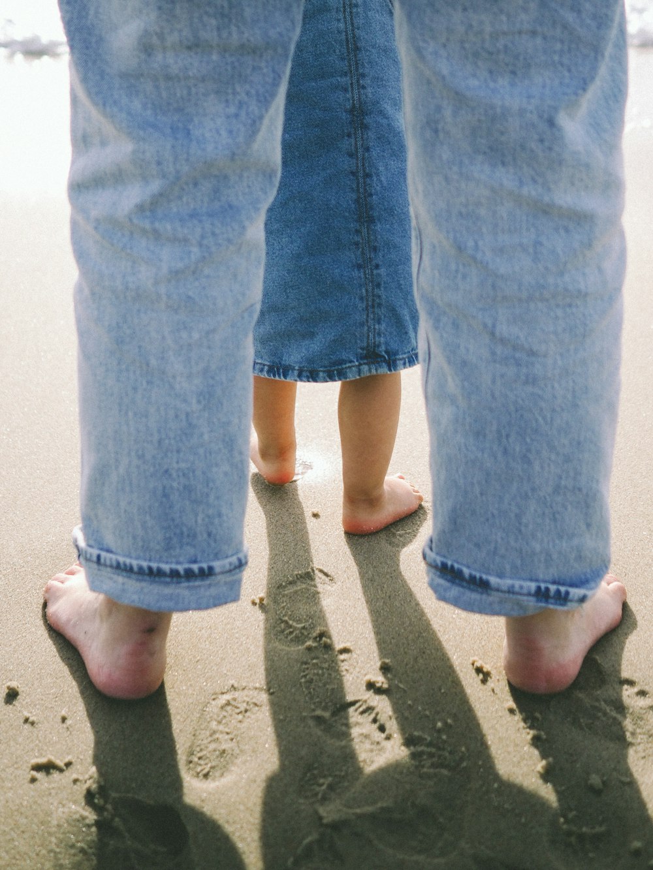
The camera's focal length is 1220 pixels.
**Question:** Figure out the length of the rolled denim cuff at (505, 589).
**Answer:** around 0.19 metres

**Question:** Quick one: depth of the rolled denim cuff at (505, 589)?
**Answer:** 1.41 metres, roughly.

